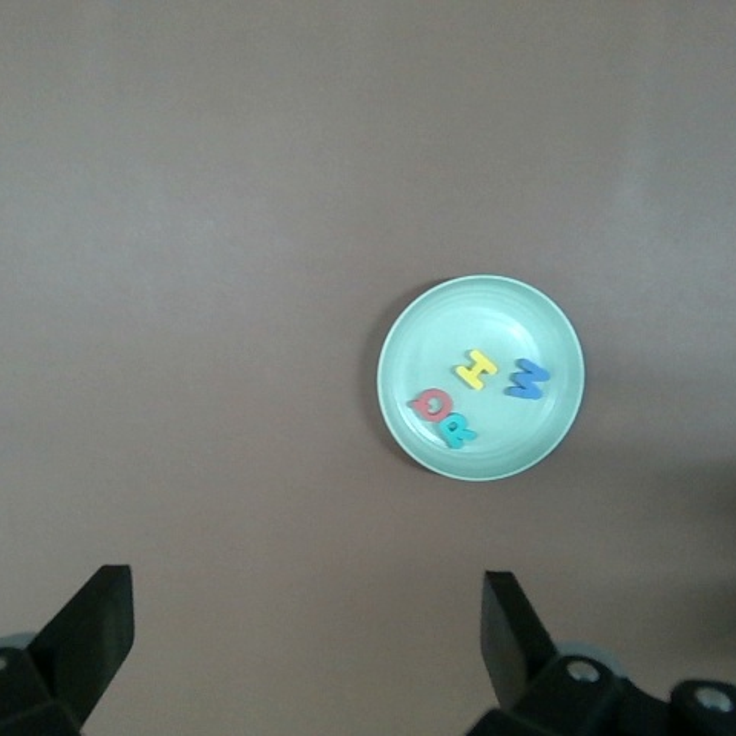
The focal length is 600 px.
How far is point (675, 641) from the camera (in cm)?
63.4
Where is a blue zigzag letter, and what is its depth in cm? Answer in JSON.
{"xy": [523, 390], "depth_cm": 58.7}
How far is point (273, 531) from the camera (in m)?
0.611
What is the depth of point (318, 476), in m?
0.604
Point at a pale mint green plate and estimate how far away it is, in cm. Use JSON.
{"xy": [497, 315], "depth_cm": 58.3}
